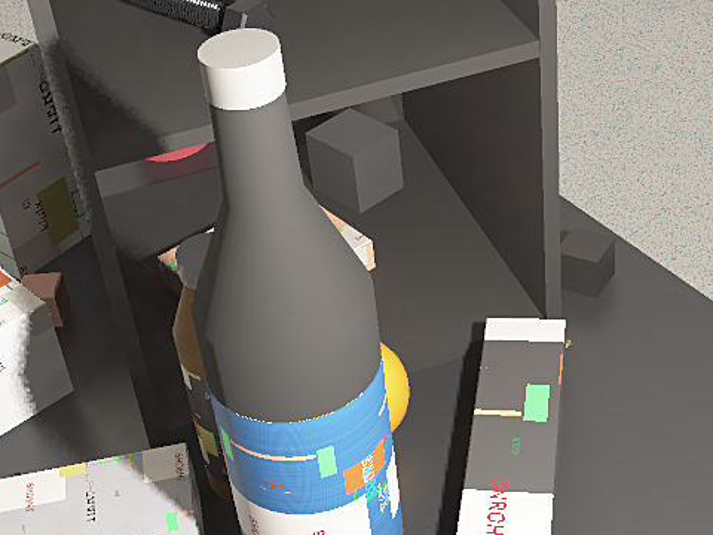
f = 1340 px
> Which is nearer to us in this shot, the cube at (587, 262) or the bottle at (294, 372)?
bottle
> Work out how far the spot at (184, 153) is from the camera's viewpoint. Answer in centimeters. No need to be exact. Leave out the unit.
100
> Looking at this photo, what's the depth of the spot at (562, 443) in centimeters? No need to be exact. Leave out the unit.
73
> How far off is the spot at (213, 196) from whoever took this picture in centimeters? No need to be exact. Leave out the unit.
94
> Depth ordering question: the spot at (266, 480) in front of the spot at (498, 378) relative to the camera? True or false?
true
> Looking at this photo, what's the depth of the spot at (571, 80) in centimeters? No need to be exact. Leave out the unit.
241
